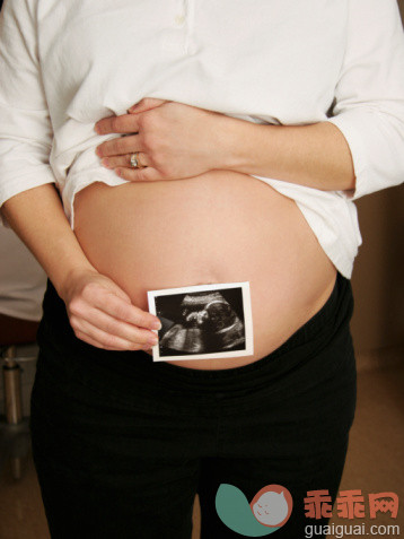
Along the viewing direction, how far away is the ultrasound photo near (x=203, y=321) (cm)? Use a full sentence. In camera coordinates, the ultrasound photo near (x=203, y=321) has a depth of 100.9 centimetres.
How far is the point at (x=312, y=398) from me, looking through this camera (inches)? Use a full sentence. The point at (x=312, y=398) has a depth from the camera of 42.3 inches.
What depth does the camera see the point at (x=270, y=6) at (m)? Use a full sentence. Seen from the camera, the point at (x=270, y=6) lies at a depth of 1.025 metres.
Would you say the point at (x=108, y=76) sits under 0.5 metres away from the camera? no
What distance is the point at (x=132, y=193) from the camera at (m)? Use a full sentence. The camera is separated from the point at (x=132, y=193) by 1.050 metres.
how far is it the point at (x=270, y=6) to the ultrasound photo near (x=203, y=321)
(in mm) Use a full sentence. The segment joining the point at (x=270, y=6) and the ultrasound photo near (x=203, y=321) has a length of 372 millimetres.
